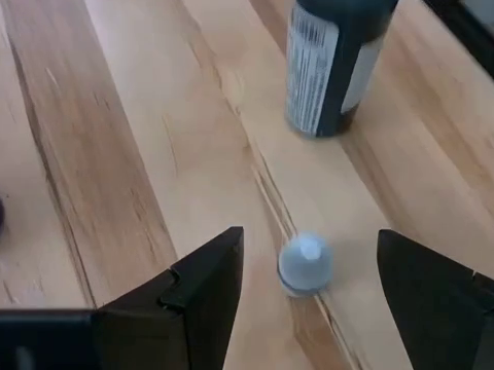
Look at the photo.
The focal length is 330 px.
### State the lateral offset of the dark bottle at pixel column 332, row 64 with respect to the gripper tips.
0.6 centimetres right

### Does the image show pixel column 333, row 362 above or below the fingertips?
below

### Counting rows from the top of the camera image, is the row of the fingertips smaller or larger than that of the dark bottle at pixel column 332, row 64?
larger

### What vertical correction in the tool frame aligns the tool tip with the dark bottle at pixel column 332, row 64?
5.6 centimetres up

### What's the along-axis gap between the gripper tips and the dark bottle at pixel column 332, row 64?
2.6 centimetres

